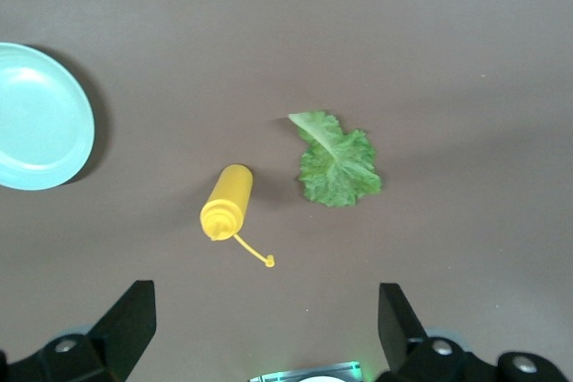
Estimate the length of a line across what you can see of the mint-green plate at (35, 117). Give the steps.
Real size ≈ 19.3 cm
Edge pixels: (36, 49), (36, 189)
Size in the image = 189 - 49 = 140 px
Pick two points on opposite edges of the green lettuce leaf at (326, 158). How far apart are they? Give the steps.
Real size ≈ 10.8 cm
Edge pixels: (300, 163), (374, 151)
Size in the image = √((374 - 300)² + (163 - 151)²) = 75 px
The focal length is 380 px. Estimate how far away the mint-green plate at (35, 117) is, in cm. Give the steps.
Depth = focal length · real size / size in the image = 380 · 19.3 / 140 = 52.4 cm
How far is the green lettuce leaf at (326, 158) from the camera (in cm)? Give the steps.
Depth = focal length · real size / size in the image = 380 · 10.8 / 75 = 54.7 cm
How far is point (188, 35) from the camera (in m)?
0.502
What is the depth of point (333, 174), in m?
0.541
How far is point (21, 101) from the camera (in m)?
0.516
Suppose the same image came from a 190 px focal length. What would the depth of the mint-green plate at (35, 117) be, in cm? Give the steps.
Depth = focal length · real size / size in the image = 190 · 19.3 / 140 = 26.2 cm
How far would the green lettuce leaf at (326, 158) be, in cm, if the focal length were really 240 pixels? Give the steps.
Depth = focal length · real size / size in the image = 240 · 10.8 / 75 = 34.6 cm
